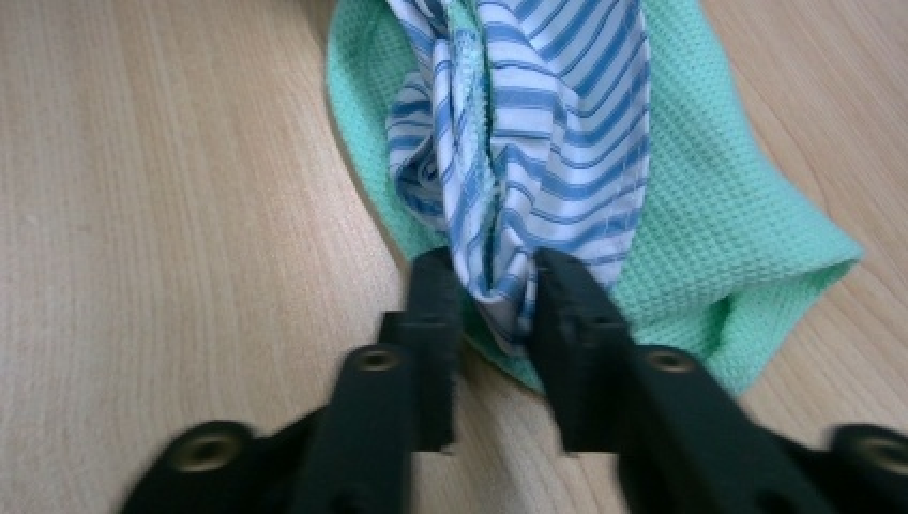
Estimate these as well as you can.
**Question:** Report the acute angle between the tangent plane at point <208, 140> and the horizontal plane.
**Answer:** 0°

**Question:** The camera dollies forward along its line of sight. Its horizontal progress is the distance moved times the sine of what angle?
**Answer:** 26°

